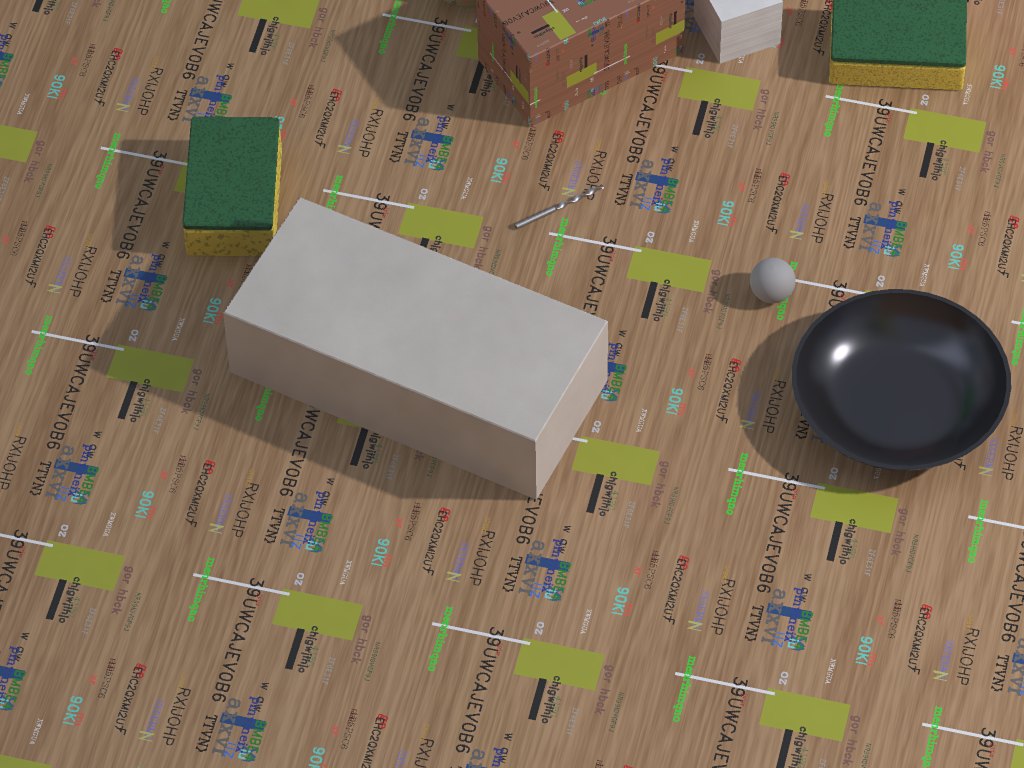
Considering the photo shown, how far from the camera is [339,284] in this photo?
2768mm

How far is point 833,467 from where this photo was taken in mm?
2765

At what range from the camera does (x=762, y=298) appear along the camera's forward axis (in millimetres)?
2825

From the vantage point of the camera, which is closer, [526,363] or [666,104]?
[526,363]

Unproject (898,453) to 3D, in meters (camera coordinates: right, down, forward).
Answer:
(0.247, 0.044, 2.764)

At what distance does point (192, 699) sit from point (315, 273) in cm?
29.2

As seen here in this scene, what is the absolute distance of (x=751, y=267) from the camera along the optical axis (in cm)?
285.5

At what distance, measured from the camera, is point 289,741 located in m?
2.657

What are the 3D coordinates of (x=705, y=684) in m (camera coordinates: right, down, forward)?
(0.120, 0.186, 2.676)

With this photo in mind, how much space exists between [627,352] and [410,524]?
19.2 centimetres

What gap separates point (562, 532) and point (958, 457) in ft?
0.834

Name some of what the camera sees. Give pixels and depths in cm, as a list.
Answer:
- sponge [899,43]: 292.0 cm

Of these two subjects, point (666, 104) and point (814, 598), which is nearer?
point (814, 598)

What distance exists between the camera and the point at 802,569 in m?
2.723

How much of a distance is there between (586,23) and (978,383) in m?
0.358

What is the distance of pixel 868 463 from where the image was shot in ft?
8.963

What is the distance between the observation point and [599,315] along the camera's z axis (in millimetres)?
2835
